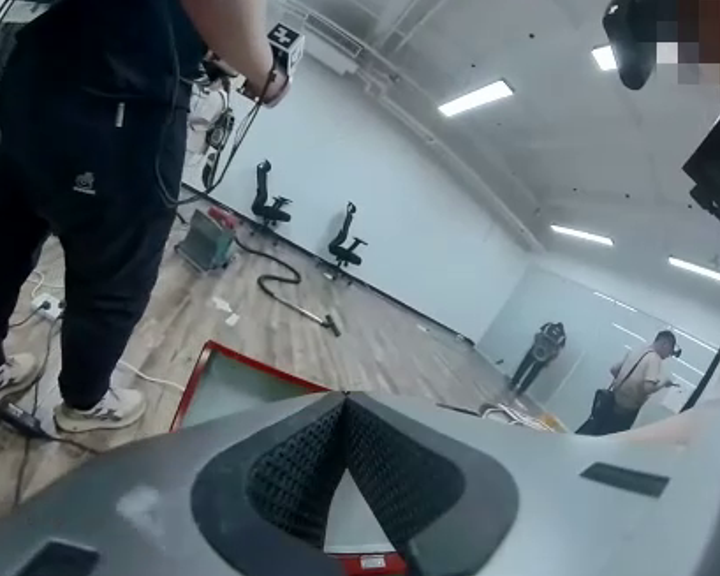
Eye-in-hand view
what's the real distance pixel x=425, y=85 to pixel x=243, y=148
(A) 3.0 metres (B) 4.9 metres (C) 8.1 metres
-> (A) 3.0 metres
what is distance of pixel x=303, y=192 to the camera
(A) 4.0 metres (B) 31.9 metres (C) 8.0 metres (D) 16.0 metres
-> (A) 4.0 metres
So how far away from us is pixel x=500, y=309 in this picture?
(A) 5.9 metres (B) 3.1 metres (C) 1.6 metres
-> (A) 5.9 metres
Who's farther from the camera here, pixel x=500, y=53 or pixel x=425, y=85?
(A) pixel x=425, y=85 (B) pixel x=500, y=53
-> (A) pixel x=425, y=85
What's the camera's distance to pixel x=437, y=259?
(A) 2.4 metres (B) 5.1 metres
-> (B) 5.1 metres
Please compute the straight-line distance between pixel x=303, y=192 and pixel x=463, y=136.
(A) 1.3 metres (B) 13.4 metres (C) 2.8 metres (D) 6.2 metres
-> (C) 2.8 metres
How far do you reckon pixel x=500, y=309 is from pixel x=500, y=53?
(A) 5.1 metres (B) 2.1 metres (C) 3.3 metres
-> (A) 5.1 metres
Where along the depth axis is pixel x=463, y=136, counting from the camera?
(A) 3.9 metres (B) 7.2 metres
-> (A) 3.9 metres
